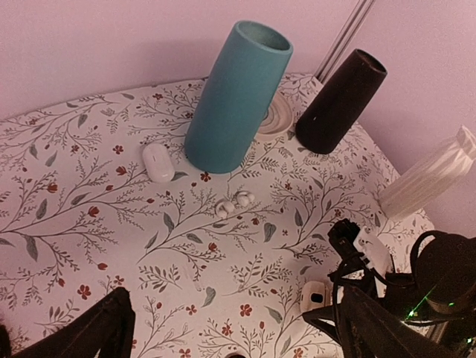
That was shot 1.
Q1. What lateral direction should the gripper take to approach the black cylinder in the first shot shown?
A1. Right

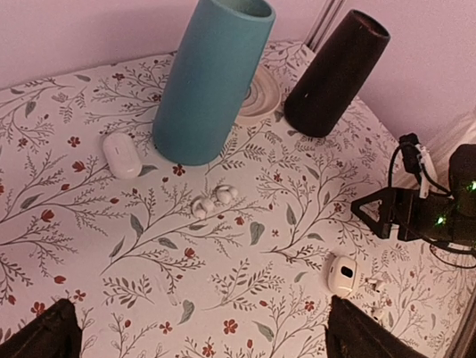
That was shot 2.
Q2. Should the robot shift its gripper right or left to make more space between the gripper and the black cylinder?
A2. Left

